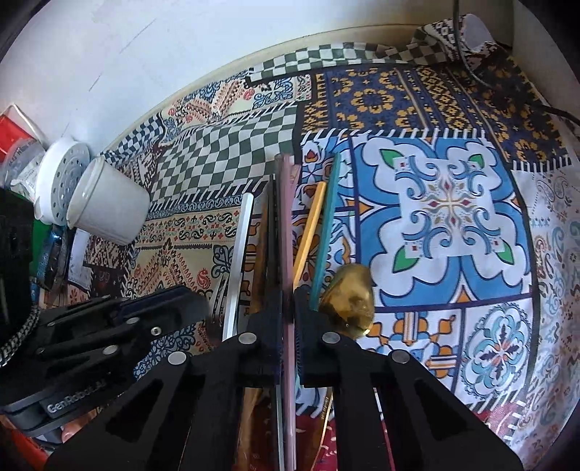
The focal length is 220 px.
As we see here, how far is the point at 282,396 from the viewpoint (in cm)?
10.3

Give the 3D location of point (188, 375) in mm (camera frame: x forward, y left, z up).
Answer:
(60, 32, -46)

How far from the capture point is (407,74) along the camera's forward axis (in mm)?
164

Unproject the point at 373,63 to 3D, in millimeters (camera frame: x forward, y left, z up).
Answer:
(183, -103, 203)

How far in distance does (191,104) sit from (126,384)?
327mm

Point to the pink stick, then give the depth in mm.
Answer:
(288, 232), 133 mm

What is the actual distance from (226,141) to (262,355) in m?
0.209

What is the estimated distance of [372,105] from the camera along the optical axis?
16.8cm

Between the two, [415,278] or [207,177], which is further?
[207,177]

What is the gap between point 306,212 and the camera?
0.515 ft

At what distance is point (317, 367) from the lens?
2.62 inches

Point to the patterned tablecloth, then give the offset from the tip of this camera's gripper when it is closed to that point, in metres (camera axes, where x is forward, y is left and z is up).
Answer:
[449, 203], offset (-0.013, -0.108, 0.060)

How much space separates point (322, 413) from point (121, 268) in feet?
0.902

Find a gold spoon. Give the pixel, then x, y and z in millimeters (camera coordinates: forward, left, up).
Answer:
(349, 297), at (123, -38, -34)

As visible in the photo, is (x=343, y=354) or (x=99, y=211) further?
(x=99, y=211)

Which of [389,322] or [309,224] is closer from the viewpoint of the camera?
[389,322]

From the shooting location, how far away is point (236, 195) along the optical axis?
18.8cm

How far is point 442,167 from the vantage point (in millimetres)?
124

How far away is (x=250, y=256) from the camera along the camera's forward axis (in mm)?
162

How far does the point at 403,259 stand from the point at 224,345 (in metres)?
0.107

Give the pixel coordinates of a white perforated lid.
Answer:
[65, 178]
